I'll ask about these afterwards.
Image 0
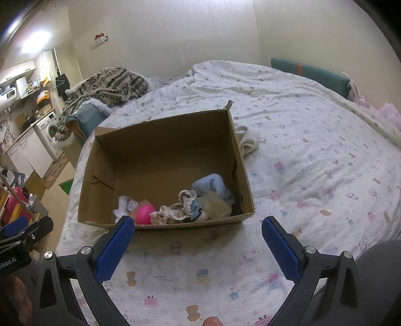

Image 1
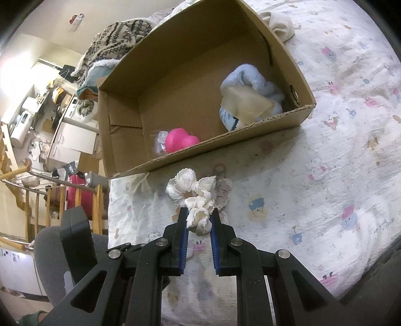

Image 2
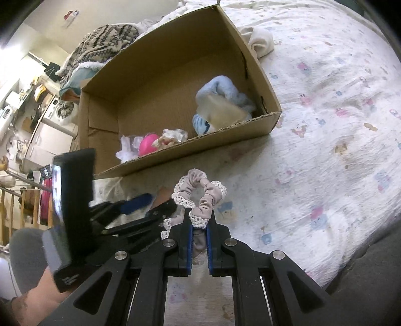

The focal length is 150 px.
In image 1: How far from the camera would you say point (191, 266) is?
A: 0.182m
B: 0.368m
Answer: A
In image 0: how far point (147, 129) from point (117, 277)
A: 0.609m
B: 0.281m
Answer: B
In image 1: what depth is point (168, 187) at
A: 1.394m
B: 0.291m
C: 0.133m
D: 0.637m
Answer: C
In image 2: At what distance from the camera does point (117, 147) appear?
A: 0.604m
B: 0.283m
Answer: B
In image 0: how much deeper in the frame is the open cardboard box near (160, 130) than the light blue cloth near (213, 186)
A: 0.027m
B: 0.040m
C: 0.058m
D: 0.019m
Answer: B
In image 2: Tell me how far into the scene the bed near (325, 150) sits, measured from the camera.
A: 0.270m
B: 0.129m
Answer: B
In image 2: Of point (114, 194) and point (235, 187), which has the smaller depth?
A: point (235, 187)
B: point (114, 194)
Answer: A
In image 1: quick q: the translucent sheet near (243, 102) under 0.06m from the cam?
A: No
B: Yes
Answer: A
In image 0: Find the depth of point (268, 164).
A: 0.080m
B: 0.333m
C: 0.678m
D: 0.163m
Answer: B
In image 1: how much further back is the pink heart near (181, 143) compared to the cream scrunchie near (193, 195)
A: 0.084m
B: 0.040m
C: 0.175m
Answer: A
